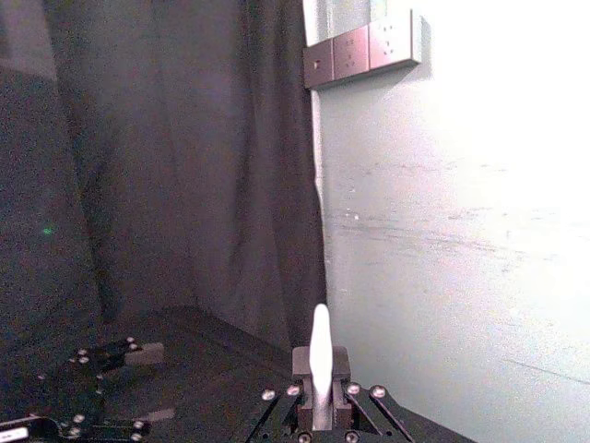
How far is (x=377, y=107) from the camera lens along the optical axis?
2.441ft

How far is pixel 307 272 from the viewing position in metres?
0.861

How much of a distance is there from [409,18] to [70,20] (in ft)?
1.923

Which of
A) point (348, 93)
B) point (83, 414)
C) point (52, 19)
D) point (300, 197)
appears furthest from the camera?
point (300, 197)

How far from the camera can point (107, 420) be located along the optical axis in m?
0.278

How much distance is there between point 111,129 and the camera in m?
0.684

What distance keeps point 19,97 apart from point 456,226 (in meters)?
0.780

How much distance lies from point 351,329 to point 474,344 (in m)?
0.284

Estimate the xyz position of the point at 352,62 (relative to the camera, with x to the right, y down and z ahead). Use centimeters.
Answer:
(11.7, -32.1, 72.5)

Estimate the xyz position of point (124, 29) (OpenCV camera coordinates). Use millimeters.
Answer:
(-314, -357, 668)

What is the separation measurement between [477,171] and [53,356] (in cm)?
79.4

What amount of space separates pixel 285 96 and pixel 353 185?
25.5 centimetres

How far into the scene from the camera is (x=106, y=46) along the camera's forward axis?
656mm

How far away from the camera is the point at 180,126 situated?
0.751 m

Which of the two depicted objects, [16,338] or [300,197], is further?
[300,197]

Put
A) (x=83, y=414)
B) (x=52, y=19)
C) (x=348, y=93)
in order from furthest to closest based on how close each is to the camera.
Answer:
(x=348, y=93)
(x=52, y=19)
(x=83, y=414)

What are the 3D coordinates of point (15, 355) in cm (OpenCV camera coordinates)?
(-48.1, 23.0, 62.0)

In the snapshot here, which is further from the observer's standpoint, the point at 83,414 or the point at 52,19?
the point at 52,19

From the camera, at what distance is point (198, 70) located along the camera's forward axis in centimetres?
74.9

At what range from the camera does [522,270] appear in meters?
0.594

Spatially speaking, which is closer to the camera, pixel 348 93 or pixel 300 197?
pixel 348 93

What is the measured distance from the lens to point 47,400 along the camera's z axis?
0.277 metres

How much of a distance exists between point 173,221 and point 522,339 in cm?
69.5
